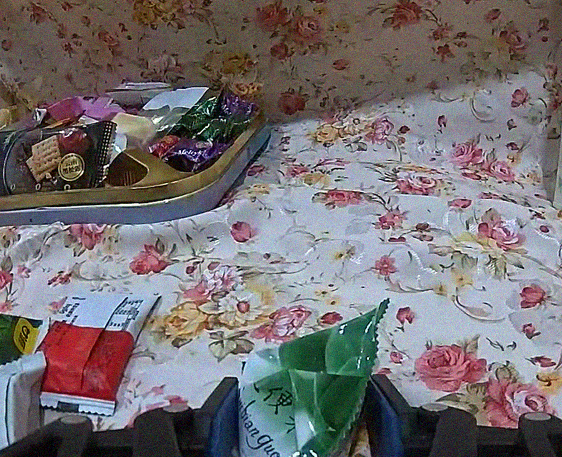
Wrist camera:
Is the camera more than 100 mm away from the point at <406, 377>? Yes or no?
yes
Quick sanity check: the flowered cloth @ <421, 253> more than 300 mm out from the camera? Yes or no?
no
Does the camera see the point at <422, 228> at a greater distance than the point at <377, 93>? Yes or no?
no
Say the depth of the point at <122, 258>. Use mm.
261 mm
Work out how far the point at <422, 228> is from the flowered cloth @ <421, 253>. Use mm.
24 mm
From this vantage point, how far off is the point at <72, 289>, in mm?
240 mm
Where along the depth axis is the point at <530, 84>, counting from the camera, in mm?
325 mm
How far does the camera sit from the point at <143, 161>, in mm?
289 mm
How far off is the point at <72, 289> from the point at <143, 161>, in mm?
94 mm
